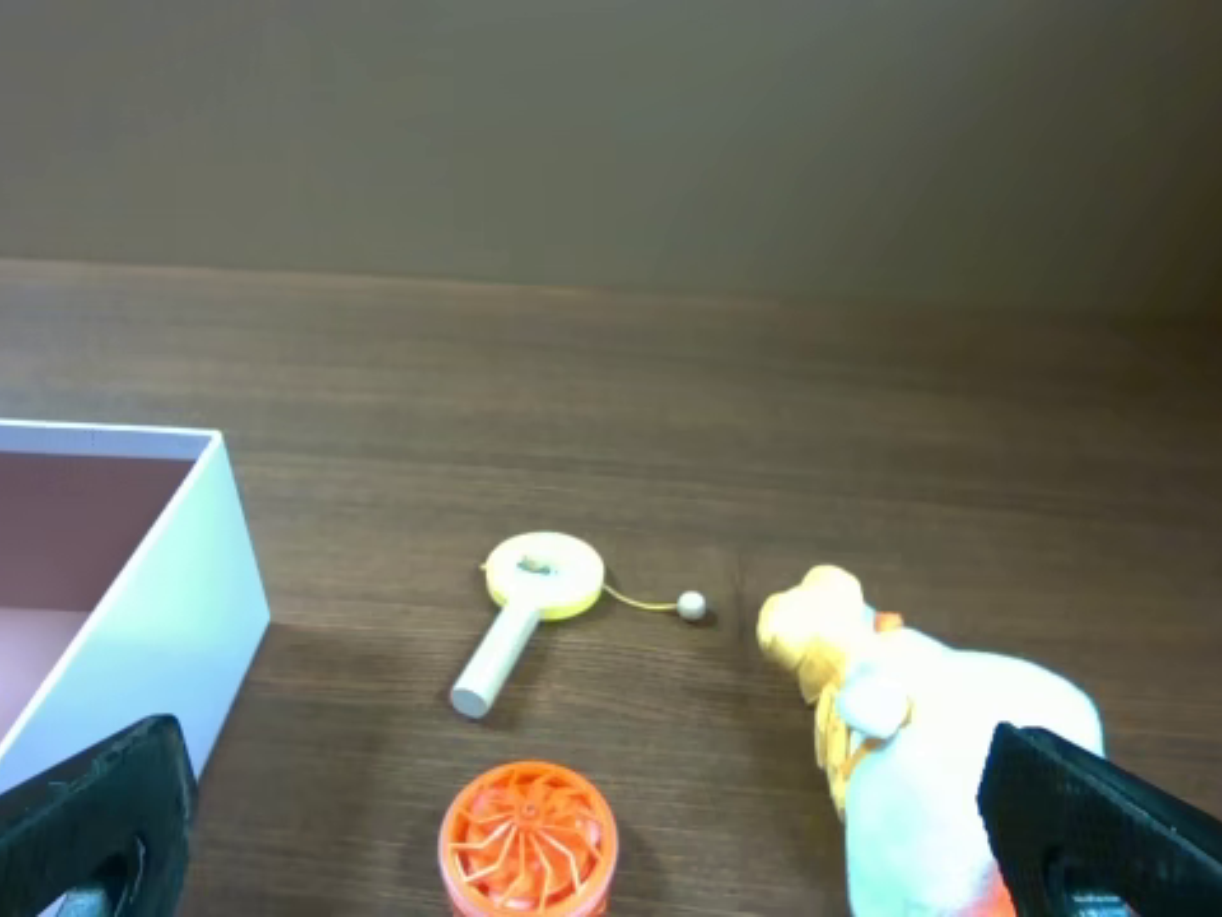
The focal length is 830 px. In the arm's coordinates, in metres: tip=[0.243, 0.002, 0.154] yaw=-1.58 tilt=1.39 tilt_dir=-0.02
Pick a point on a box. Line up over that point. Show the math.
Box: pixel (36, 610)
Spot straight below the gripper: below the image
Error right in the image ≈ -0.222 m
Error up in the image ≈ 0.175 m
Image right, in the arm's axes = (cos(yaw), sin(yaw)) = (cos(-1.58), sin(-1.58)) = (-0.009, -1.000)
Image up, in the arm's axes = (-sin(yaw), cos(yaw)) = (1.000, -0.009)
Move = error right * image right + error up * image up = -0.222 * (-0.009, -1.000) + 0.175 * (1.000, -0.009) = (0.177, 0.220) m
Goal = tip + move = (0.243, 0.002) + (0.177, 0.220) = (0.420, 0.222) m
Distance to move = sqrt(0.177^2 + 0.220^2) = 0.282 m
Lined up before moving (within 0.02 m)? 0.282 >= 0.02, so no
